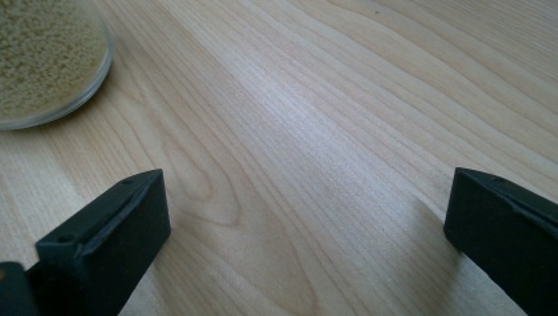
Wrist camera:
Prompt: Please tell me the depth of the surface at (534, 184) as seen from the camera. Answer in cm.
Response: 11.7 centimeters

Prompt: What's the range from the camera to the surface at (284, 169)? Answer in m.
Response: 0.120 meters

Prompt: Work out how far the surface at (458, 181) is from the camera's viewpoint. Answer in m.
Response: 0.083 meters

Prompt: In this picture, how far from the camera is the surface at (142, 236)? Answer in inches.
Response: 2.9 inches

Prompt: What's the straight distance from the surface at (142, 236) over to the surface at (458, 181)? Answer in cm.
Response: 8.8 centimeters

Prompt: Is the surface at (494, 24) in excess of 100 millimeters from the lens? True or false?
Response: true

